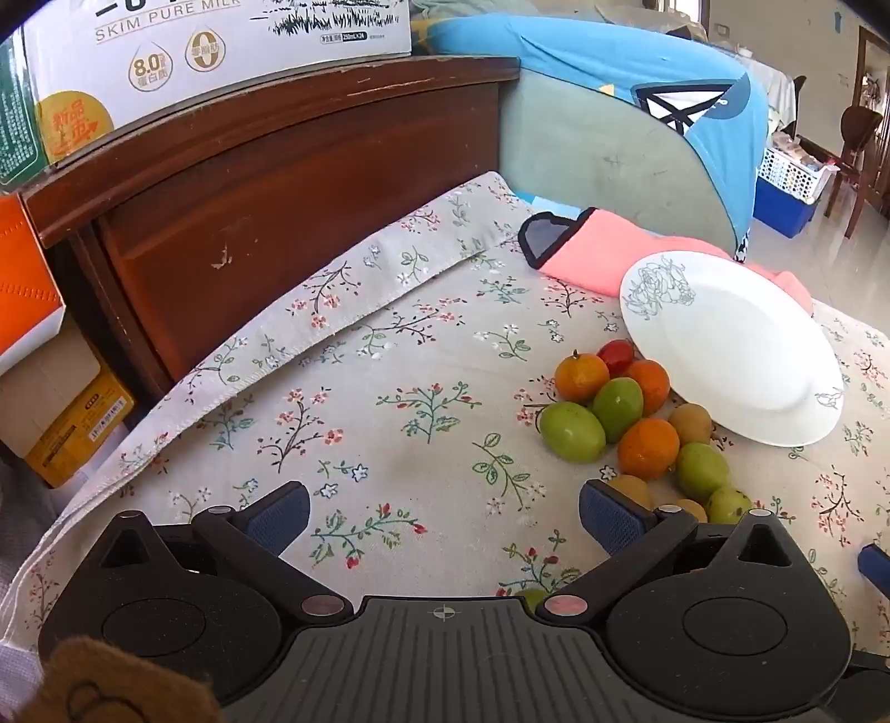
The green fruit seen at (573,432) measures four centimetres across.
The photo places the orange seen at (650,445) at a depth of eighteen centimetres.
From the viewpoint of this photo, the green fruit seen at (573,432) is twenty centimetres away.
